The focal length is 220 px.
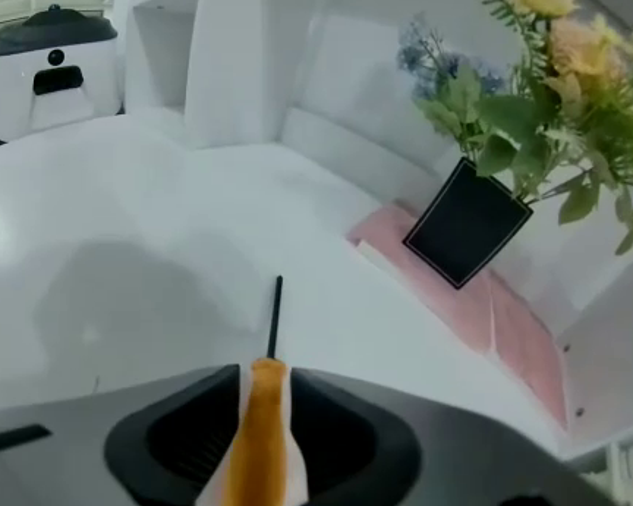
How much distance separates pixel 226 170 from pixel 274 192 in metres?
0.081

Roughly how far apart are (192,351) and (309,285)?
0.108 metres

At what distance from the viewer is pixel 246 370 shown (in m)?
0.120

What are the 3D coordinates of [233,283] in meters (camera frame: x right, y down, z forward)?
(-0.063, 0.024, 0.161)

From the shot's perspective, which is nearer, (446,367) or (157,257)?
(157,257)

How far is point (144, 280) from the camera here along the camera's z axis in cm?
12.9

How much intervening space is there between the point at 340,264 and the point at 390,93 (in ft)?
1.096

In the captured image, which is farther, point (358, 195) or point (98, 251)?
point (358, 195)

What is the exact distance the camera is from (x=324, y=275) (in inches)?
8.11

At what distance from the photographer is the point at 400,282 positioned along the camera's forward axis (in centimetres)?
24.0

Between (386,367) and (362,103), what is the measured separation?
0.424 meters

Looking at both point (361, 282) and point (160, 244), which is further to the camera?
point (361, 282)

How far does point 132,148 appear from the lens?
0.251m

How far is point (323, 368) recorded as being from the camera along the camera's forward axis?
13.9 cm

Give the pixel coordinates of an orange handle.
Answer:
(255, 453)

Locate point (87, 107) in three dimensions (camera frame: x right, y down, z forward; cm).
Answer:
(-75.1, -53.0, 43.1)

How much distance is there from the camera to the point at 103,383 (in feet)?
0.245

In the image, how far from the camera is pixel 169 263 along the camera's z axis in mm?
149
